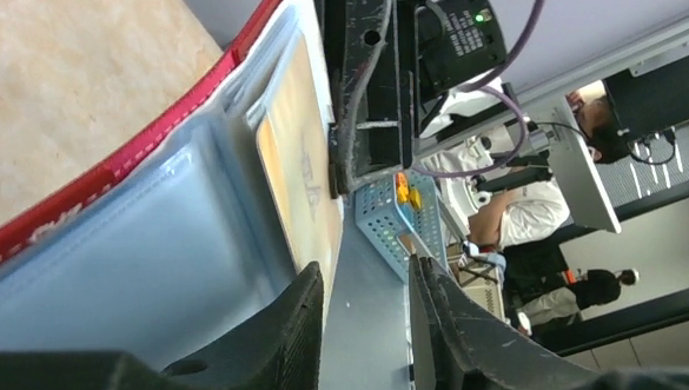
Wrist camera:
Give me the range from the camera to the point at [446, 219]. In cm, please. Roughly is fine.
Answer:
147
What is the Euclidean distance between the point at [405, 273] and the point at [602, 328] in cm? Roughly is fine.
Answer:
392
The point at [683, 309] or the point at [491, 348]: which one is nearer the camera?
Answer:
point at [491, 348]
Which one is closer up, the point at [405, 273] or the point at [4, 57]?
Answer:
point at [4, 57]
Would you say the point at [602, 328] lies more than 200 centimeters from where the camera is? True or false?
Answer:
True.
